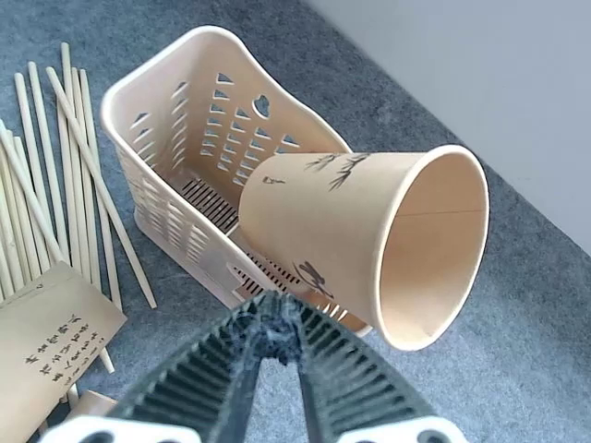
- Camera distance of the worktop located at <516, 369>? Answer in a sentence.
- Looking through the camera, the worktop located at <516, 369> is about 38.0 cm away.
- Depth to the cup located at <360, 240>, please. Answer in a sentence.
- The distance between the lens and the cup located at <360, 240> is 13.0 cm.
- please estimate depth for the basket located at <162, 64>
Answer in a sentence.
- The camera is separated from the basket located at <162, 64> by 18.1 cm.
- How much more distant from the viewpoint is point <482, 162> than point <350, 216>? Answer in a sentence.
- The front-to-back separation from point <350, 216> back to point <482, 162> is 29.3 cm.
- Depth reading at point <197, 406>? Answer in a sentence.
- Seen from the camera, point <197, 406> lies at a depth of 8.4 cm.
